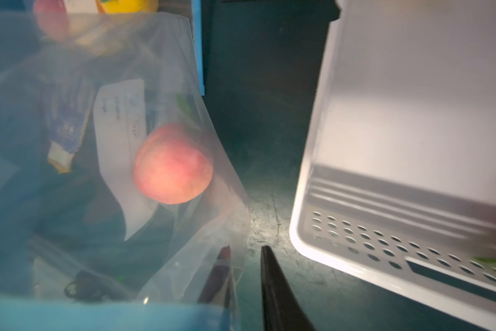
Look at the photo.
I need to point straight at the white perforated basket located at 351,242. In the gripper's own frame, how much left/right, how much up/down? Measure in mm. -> Right: 94 millimeters / down: 48 millimeters
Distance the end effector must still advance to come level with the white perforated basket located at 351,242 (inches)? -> 2.0 inches
